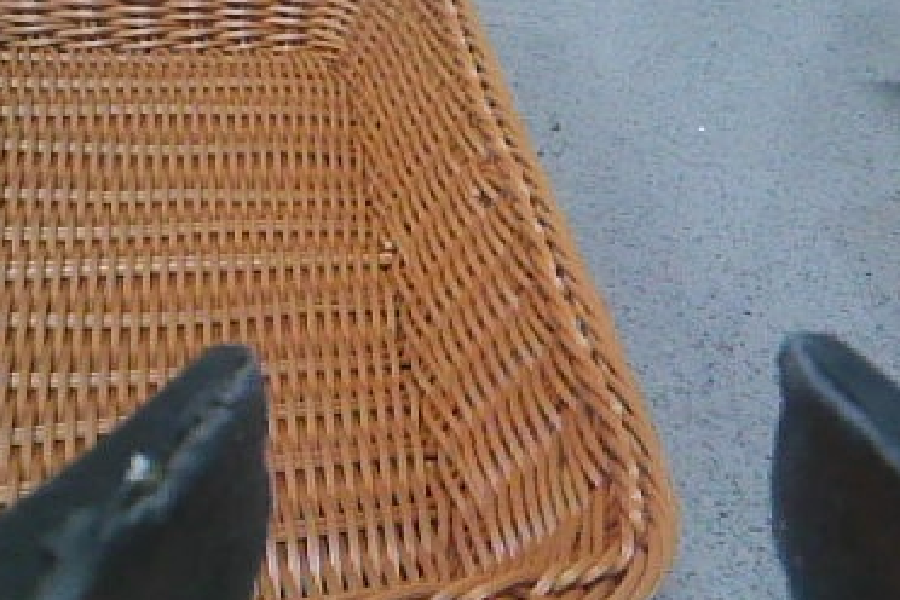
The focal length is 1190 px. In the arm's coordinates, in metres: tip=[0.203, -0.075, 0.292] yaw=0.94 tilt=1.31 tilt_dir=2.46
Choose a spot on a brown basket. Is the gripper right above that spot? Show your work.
Brown basket: at (78, 134)
Spot straight below the gripper: below the image
Error right in the image: about -0.114 m
Error up in the image: about 0.272 m
Image right, in the arm's axes = (cos(yaw), sin(yaw)) = (cos(0.94), sin(0.94)) = (0.590, 0.808)
Image up, in the arm's axes = (-sin(yaw), cos(yaw)) = (-0.808, 0.590)
Move = error right * image right + error up * image up = -0.114 * (0.590, 0.808) + 0.272 * (-0.808, 0.590) = (-0.287, 0.068) m
New position = tip + move = (0.203, -0.075) + (-0.287, 0.068) = (-0.084, -0.007) m
Length of the move = sqrt((-0.287)^2 + 0.068^2) = 0.295 m
Lined up (within 0.02 m)? 0.295 >= 0.02, so no
